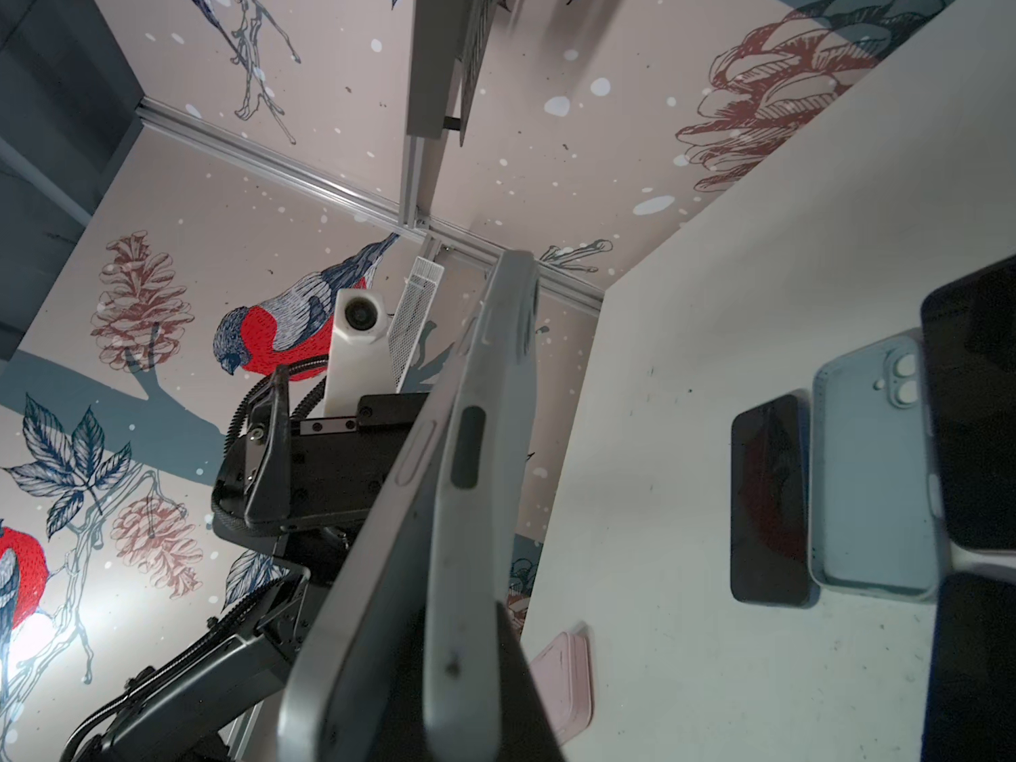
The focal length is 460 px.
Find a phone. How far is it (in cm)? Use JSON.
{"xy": [770, 534], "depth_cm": 34.4}
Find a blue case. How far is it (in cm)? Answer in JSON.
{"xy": [874, 486], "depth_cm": 28.9}
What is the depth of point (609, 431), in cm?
67.1
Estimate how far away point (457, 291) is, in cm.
91.4
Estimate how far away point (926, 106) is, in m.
0.344
